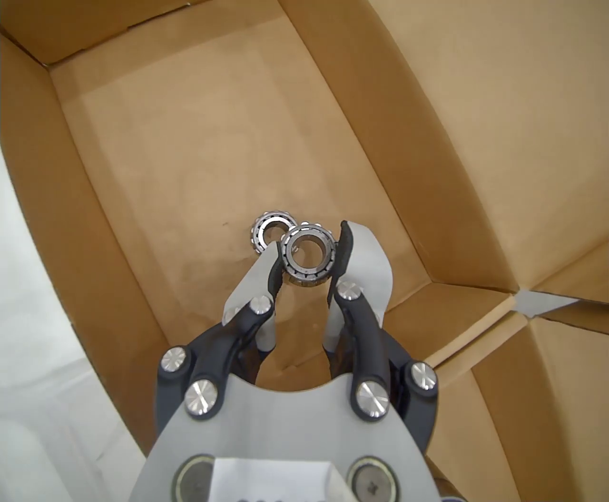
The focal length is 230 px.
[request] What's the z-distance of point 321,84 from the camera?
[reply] 18.1 cm
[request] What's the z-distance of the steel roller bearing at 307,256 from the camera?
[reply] 17.0 cm
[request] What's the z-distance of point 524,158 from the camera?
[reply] 11.5 cm
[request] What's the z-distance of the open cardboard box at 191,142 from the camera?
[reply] 16.9 cm
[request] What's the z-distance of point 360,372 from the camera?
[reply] 6.2 cm
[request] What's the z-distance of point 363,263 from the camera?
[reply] 9.9 cm
